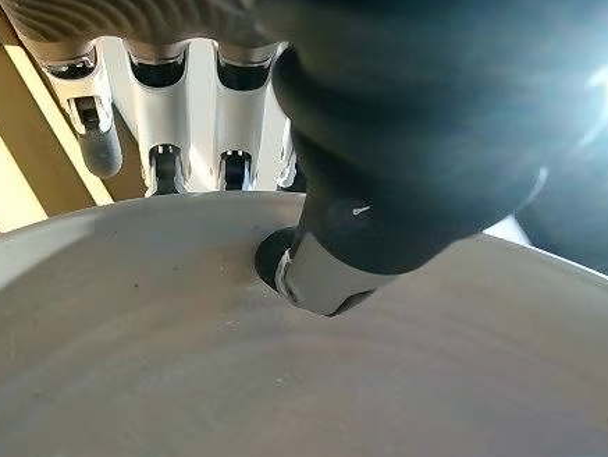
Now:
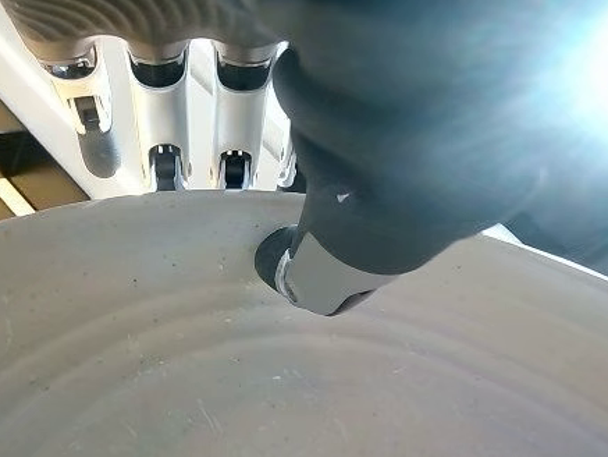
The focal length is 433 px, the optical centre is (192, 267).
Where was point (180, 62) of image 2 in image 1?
on the gripper
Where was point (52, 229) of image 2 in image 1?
moved
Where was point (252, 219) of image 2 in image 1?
moved
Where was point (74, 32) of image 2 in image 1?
on the gripper
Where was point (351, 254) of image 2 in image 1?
on the gripper
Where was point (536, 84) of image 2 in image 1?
on the gripper
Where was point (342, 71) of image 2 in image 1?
on the gripper
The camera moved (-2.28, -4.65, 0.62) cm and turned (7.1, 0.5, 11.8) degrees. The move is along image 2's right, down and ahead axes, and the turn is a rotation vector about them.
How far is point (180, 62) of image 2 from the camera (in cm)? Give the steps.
In image 1: it moves with the camera, so can't triangulate
Depth ≈ 10.9 cm
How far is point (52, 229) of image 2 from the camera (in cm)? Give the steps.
In image 1: it moved, so can't triangulate
Depth ≈ 8.5 cm
